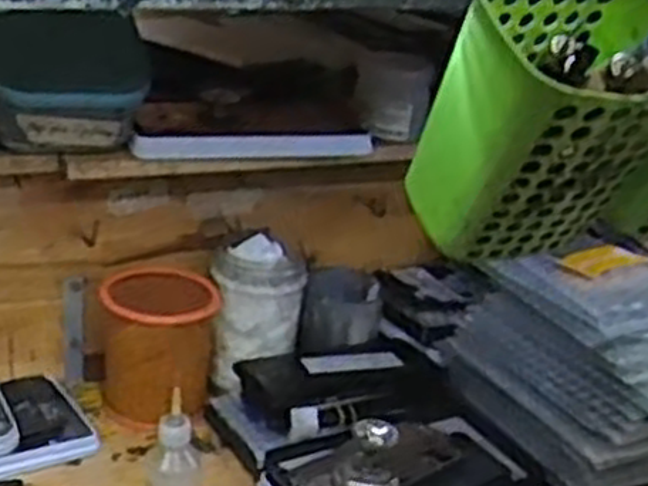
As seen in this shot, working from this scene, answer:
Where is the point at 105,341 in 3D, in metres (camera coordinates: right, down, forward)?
(-0.173, 0.078, 0.830)

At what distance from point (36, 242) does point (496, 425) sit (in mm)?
377

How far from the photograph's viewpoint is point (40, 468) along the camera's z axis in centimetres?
73.9

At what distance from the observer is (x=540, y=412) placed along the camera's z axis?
0.765 m

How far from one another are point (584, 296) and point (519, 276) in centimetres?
5.6

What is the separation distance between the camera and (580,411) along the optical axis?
73.4 centimetres

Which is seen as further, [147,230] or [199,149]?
[147,230]

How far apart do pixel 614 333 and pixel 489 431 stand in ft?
0.506

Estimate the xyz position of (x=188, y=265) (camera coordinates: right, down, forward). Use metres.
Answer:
(-0.109, 0.018, 0.850)

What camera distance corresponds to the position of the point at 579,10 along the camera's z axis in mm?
511

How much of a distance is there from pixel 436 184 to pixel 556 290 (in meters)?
0.285

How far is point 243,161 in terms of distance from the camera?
2.538 feet

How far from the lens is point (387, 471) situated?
601 millimetres

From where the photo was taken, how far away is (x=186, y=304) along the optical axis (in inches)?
31.97

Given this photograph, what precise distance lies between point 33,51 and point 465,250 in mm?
355

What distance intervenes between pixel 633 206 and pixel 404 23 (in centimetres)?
43.9

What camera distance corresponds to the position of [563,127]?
1.454 feet

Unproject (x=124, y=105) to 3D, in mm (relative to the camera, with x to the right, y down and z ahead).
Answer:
(-132, -91, 703)

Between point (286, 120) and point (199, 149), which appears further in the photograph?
point (286, 120)

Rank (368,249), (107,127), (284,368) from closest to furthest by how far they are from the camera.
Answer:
(107,127), (284,368), (368,249)

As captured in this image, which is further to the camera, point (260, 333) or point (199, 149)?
point (260, 333)

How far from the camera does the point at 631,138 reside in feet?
1.534

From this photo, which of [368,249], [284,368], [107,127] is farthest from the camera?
[368,249]
